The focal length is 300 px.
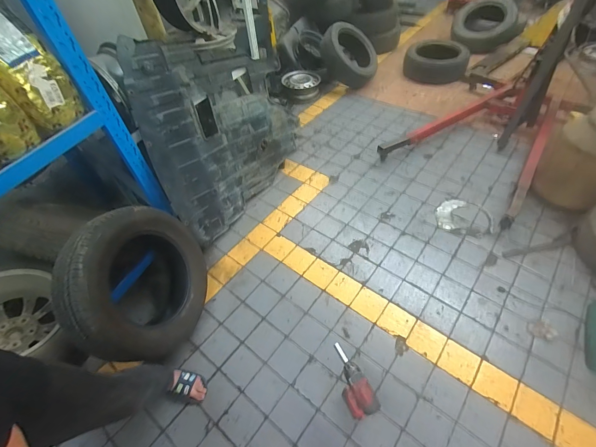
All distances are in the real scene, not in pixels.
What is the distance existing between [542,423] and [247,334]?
1.28 m

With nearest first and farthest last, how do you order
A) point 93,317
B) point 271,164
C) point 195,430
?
point 93,317 < point 195,430 < point 271,164

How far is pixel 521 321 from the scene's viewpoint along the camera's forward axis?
1451 mm

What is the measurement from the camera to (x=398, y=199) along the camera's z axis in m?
2.02

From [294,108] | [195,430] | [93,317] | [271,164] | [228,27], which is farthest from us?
[294,108]

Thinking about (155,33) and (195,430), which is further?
(155,33)

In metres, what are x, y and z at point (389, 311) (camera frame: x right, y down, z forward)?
(0.467, 0.449, 1.526)

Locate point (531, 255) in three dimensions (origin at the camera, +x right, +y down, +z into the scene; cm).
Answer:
(131.4, 17.7, 168.8)

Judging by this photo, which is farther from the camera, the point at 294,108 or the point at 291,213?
the point at 294,108

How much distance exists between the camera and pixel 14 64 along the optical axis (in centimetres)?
94.5

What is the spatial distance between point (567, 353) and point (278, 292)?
136.3cm

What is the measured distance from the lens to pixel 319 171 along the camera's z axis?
7.451ft

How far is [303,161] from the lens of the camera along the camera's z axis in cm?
233.2

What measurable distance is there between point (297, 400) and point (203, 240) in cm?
99.0

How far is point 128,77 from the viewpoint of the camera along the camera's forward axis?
1279 millimetres

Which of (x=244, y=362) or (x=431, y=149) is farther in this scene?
(x=431, y=149)

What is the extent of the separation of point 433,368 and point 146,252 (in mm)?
1529

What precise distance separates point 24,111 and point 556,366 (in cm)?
228.2

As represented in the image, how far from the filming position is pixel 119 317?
44.30 inches

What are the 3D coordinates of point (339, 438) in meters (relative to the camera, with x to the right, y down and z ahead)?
(0.165, 0.865, 1.205)

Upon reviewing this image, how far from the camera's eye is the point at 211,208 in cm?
177.7

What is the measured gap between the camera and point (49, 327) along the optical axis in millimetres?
1340

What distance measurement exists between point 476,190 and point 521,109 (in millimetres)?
733
